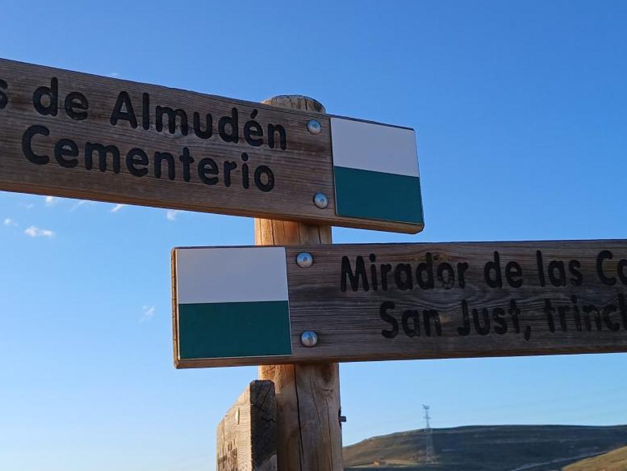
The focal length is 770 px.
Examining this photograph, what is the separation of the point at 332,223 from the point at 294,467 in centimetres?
100

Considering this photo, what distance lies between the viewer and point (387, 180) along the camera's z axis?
11.0 ft

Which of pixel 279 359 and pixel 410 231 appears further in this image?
pixel 410 231

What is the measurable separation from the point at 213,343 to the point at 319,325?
1.37 feet

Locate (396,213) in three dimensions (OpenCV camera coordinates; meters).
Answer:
(0.36, -0.10, 3.32)

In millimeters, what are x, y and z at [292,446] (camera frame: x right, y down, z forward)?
(-79, 779, 2827)

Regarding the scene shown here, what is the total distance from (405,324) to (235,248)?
706 millimetres

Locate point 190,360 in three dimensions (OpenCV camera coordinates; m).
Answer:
(-0.43, 0.44, 2.64)

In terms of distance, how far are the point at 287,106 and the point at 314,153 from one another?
246 mm

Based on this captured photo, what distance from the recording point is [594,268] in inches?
125

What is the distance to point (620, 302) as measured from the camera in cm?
316

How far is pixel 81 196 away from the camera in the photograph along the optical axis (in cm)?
276

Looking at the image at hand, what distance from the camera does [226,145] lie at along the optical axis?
305 centimetres

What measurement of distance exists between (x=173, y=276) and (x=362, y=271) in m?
0.72

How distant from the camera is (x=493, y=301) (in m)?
3.03

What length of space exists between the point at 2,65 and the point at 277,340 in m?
1.42

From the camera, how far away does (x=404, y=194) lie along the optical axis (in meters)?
3.36

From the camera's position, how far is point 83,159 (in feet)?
9.12

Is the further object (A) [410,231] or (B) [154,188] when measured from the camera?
(A) [410,231]

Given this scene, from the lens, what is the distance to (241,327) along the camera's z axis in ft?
8.99
